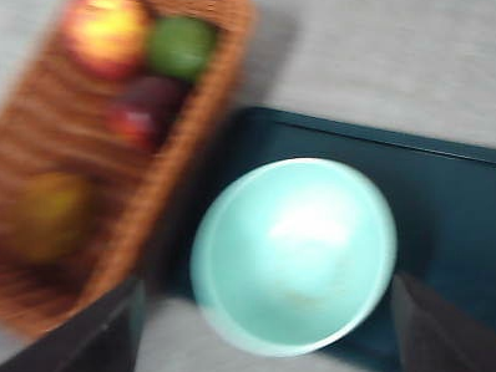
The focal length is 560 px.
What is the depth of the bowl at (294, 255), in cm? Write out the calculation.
True size ~ 12.6 cm
Edges: (293, 159), (293, 355)
Apparent size = 355 - 159 = 196 px
Depth = focal length * true size / apparent size = 560 * 12.6 / 196 = 36.0 cm
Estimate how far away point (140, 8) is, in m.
0.475
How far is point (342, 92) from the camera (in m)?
0.448
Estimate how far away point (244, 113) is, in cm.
46.5
